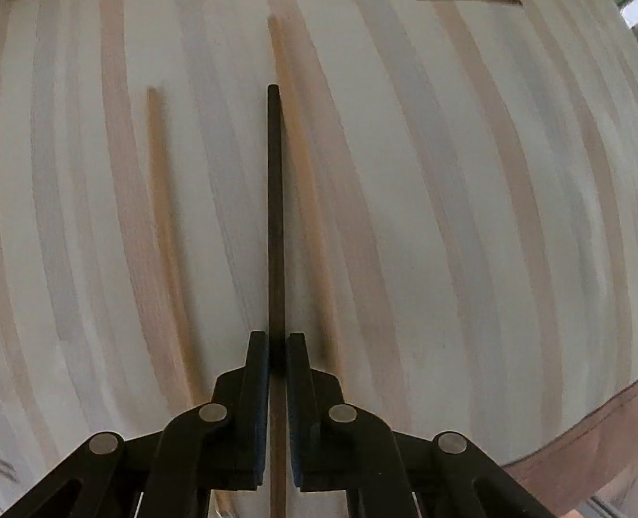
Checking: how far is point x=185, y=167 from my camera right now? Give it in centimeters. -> Approx. 12.2 centimeters.
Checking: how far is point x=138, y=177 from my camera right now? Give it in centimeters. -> Approx. 12.0 centimeters.
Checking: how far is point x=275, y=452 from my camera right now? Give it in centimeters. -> Approx. 12.2 centimeters.
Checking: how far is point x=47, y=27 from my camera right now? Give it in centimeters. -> Approx. 11.4 centimeters.
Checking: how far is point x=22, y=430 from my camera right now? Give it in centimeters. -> Approx. 11.5 centimeters.
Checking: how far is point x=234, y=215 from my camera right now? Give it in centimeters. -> Approx. 12.3 centimeters.
